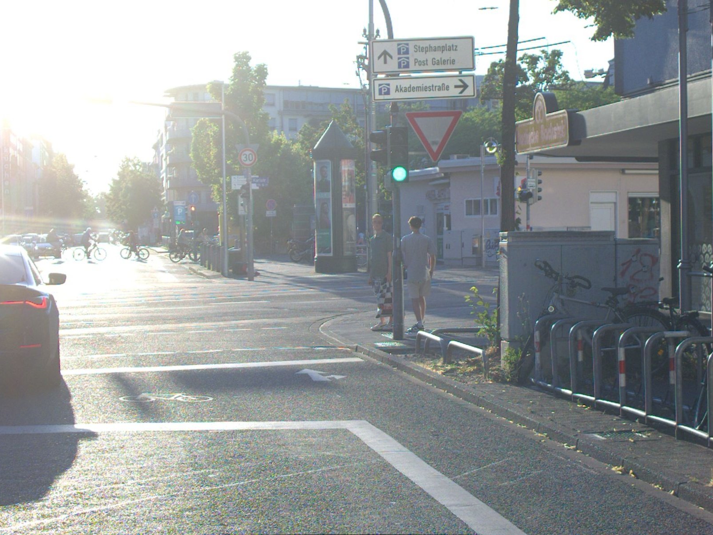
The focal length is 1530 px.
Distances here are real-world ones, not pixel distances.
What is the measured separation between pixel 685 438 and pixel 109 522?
4.72 meters

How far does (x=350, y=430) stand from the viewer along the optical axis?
1223 centimetres

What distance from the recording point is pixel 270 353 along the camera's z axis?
2008 cm

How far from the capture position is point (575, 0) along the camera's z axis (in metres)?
16.0

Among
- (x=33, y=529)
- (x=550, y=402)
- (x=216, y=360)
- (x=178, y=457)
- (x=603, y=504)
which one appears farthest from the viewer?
(x=216, y=360)

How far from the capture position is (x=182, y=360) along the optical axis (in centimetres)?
1907

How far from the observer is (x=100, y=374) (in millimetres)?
17014

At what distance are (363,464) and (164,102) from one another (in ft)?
127

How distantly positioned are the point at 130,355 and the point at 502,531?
12.2 meters

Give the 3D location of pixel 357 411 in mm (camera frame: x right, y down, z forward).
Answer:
(12, 1274, 13641)

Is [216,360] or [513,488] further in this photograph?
[216,360]

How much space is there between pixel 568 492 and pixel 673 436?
2253 mm

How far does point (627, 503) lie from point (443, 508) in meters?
1.12

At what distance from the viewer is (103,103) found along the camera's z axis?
47.5m

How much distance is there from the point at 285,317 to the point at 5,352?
14043mm

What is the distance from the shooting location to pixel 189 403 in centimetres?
1410

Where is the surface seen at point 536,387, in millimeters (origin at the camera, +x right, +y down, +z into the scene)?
(1755, 1163, 14889)

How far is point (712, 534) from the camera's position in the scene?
26.8ft

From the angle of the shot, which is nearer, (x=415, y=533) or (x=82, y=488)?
(x=415, y=533)

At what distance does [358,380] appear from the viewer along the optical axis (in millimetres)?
16597

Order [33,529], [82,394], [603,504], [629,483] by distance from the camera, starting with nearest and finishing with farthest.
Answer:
[33,529] → [603,504] → [629,483] → [82,394]

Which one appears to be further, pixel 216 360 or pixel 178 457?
pixel 216 360

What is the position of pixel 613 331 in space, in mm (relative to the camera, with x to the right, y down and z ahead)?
(2132, 529, 12665)
